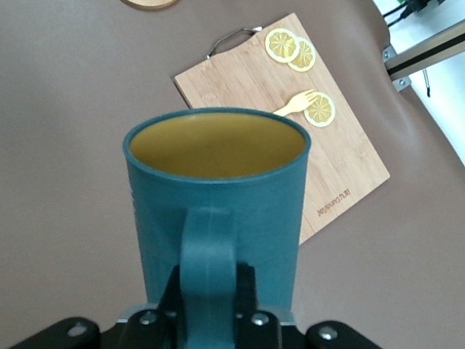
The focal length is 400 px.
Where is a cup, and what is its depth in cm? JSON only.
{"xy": [199, 198], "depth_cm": 13.8}
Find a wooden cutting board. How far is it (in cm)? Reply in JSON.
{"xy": [240, 77], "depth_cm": 63.8}
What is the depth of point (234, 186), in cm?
13.7
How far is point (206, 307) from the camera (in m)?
0.12
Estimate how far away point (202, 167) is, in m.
0.20
